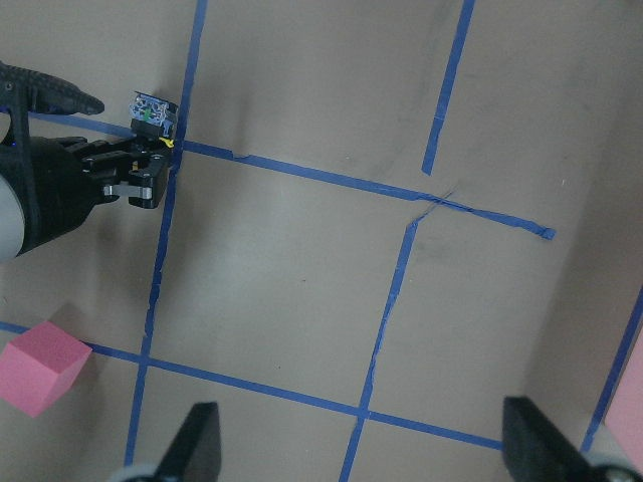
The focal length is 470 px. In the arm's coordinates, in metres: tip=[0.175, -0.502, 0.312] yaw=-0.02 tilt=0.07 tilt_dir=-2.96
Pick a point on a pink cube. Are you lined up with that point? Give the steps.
Pink cube: at (43, 360)
Where the gripper would land: (358, 263)
Offset right in the image ≈ -0.312 m
Offset up in the image ≈ -0.088 m
Image right, in the arm's axes = (cos(yaw), sin(yaw)) = (cos(-0.02), sin(-0.02)) = (1.000, -0.020)
Image up, in the arm's axes = (-sin(yaw), cos(yaw)) = (0.020, 1.000)
Move = offset right × image right + offset up × image up = -0.312 × (1.000, -0.020) + (-0.088) × (0.020, 1.000) = (-0.314, -0.082) m
Goal = tip + move = (0.175, -0.502) + (-0.314, -0.082) = (-0.139, -0.584) m
Distance to move = √((-0.314)² + (-0.082)²) = 0.325 m
Lined up (within 0.02 m)? 0.325 ≥ 0.02, so no
